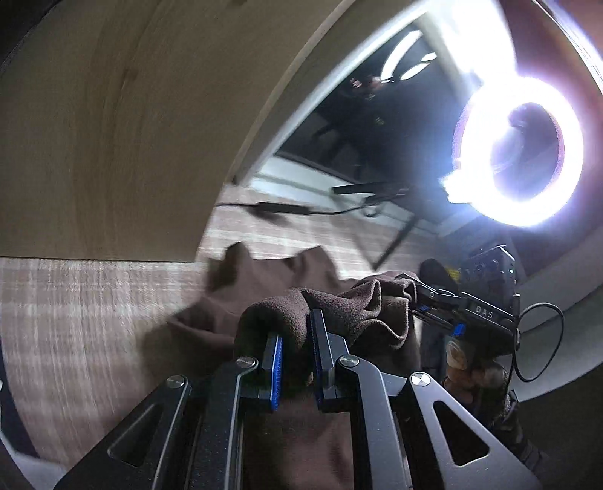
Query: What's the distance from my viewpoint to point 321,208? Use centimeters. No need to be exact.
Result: approximately 34 centimeters
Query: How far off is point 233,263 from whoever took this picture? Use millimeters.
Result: approximately 197 millimeters
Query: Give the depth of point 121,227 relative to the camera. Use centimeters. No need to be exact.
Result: approximately 11 centimeters
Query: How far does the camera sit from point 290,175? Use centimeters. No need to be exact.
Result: approximately 32 centimeters
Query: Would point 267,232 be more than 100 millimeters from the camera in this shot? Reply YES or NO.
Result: YES
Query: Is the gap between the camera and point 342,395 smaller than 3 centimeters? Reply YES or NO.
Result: NO
